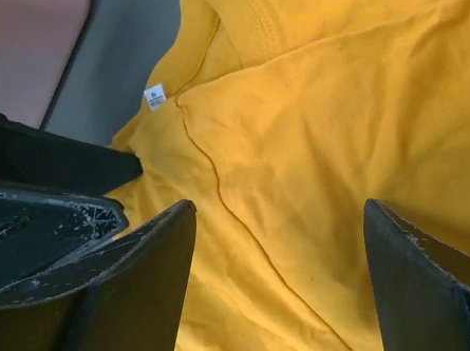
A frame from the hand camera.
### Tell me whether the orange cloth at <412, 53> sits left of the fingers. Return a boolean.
false

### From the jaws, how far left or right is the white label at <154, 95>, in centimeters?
left 6.8 cm

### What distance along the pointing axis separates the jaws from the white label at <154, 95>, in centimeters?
8.4 cm

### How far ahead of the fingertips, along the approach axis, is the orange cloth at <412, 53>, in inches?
1.4 in

